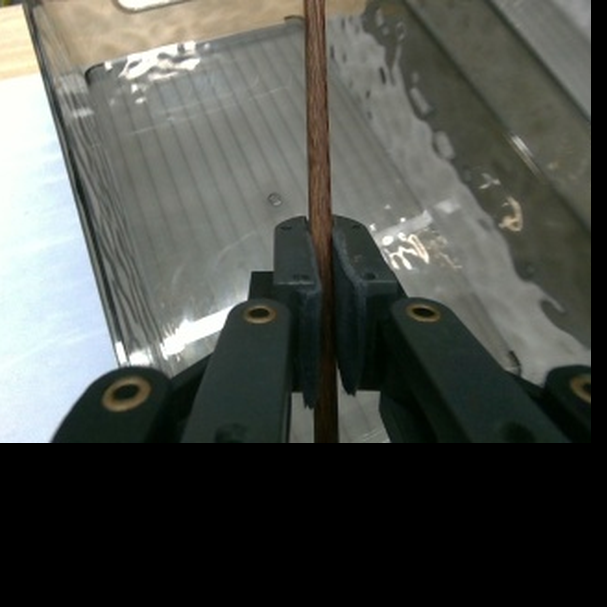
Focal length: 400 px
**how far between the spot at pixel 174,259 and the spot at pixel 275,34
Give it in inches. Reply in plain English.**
Roughly 7 in in a straight line.

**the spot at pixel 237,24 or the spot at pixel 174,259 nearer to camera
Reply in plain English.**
It's the spot at pixel 174,259.

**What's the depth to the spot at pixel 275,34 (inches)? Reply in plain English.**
Approximately 10 in.

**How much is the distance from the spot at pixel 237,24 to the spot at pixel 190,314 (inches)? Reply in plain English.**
approx 7 in

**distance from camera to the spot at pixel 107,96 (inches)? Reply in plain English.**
Roughly 9 in from the viewpoint.

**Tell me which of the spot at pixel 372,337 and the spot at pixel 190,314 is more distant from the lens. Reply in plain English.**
Looks like the spot at pixel 190,314.

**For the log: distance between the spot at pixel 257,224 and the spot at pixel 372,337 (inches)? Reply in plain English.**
It's about 5 in.

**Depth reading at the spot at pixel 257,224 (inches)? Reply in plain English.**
I'd say 8 in.

